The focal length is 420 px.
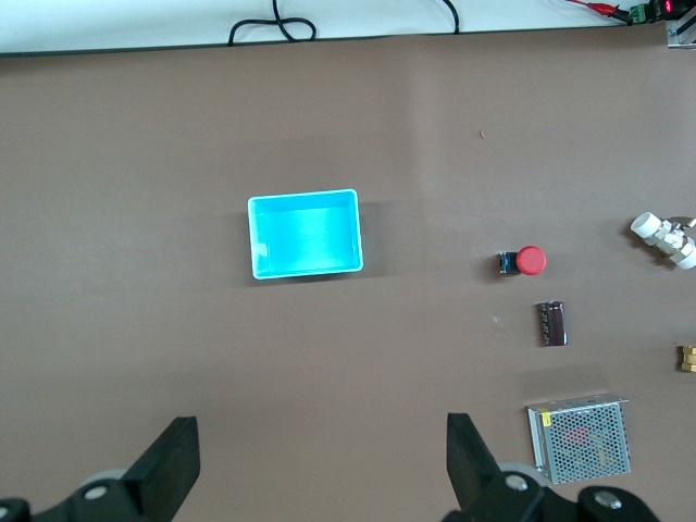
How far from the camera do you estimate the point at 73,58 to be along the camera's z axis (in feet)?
2.070

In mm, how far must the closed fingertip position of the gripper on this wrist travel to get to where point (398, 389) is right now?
471

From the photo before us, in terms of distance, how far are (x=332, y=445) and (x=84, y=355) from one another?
0.387m

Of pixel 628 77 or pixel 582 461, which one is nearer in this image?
pixel 582 461

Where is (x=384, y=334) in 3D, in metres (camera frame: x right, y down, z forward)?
(0.048, 0.100, 0.616)

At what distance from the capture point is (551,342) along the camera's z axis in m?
0.600

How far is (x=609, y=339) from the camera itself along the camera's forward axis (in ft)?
2.023

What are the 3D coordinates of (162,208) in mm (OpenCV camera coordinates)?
(-280, -85, 623)

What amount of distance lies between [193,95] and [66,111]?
0.628 feet

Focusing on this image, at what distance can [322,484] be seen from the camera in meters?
0.607

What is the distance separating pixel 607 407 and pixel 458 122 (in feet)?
1.515

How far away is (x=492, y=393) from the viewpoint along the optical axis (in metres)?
0.613

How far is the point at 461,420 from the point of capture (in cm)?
14.2

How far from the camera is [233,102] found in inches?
24.76

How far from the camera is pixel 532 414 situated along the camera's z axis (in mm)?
601

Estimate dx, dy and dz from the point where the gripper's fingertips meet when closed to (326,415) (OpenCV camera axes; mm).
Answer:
(-25, 156, 447)

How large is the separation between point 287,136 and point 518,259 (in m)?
0.371

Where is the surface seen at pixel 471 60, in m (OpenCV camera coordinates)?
(0.181, -0.310, 0.632)

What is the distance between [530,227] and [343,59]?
1.236ft

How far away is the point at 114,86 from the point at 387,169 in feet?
1.410

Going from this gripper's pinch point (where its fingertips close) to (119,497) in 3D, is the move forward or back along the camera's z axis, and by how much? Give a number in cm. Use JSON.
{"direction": "back", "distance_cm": 6.3}

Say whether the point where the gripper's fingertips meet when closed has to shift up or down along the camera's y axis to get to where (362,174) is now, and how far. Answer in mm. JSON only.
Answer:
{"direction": "up", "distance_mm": 197}

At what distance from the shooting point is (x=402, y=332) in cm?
61.7
